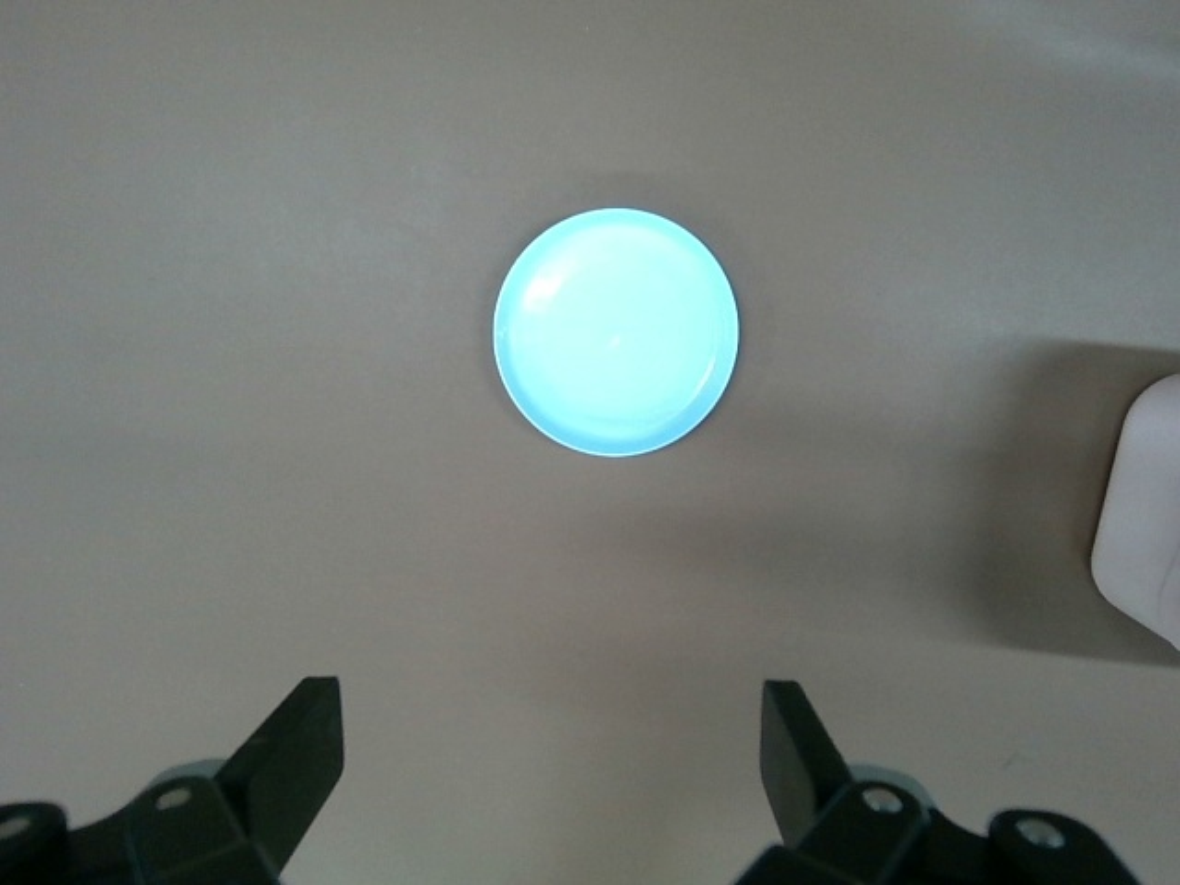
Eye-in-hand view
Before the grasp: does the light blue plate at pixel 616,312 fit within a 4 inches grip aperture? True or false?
false

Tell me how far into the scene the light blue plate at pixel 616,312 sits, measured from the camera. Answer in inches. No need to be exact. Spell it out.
twenty-two inches

